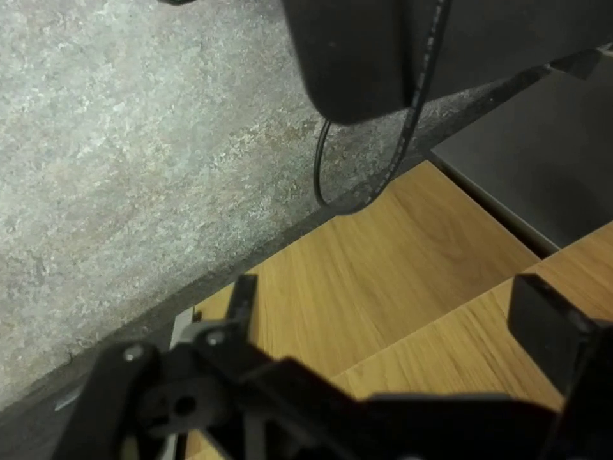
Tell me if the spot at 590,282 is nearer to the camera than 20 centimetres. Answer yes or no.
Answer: no
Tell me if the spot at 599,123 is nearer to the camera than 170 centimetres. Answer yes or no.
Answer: yes
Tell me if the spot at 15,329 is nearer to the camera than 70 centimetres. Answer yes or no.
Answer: no
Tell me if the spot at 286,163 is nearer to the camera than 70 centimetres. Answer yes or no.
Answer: no
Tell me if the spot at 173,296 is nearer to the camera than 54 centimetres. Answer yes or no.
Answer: no
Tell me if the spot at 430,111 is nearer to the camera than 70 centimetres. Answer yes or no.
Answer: no
